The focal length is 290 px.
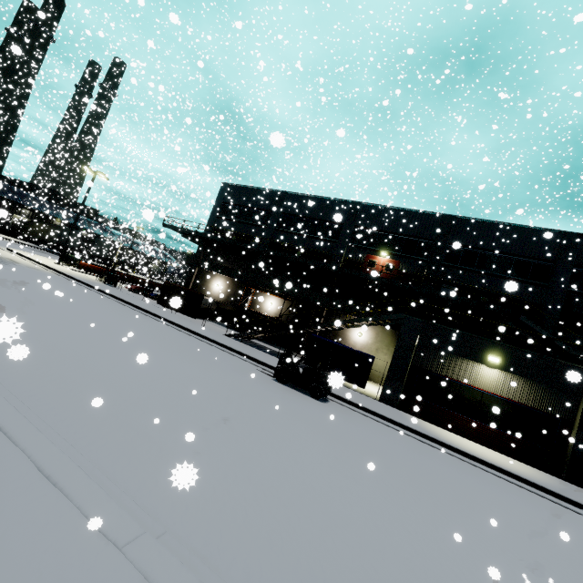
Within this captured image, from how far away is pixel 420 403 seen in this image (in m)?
15.4

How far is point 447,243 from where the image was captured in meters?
23.7

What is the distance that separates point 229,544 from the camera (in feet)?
12.4

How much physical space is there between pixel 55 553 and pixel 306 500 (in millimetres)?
3821

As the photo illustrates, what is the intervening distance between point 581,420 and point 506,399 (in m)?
2.68

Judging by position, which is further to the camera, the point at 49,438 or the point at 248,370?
the point at 248,370

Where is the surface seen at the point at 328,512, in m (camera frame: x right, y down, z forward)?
(0.65, 3.92, 5.17)

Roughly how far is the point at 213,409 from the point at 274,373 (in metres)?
5.77

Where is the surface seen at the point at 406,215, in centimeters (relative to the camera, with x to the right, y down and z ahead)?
(1013, -669, 2562)

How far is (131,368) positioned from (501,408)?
16272 mm

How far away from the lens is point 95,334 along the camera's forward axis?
1089cm

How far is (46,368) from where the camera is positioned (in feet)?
22.7

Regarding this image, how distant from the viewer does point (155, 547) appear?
308cm

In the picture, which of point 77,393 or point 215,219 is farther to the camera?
point 215,219

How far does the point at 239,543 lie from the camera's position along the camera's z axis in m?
3.86

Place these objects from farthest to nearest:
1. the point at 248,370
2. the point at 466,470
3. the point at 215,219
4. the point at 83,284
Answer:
the point at 215,219
the point at 83,284
the point at 248,370
the point at 466,470

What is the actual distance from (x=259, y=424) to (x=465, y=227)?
23.5m

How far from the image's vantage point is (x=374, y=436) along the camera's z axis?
33.9 feet

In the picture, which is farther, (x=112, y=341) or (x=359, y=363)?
(x=359, y=363)

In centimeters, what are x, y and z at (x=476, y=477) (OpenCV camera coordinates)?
(619, 622, 973)

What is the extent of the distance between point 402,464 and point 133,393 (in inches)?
306

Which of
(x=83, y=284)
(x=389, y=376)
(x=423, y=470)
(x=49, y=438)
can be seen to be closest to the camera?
(x=49, y=438)

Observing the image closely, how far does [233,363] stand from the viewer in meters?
14.1
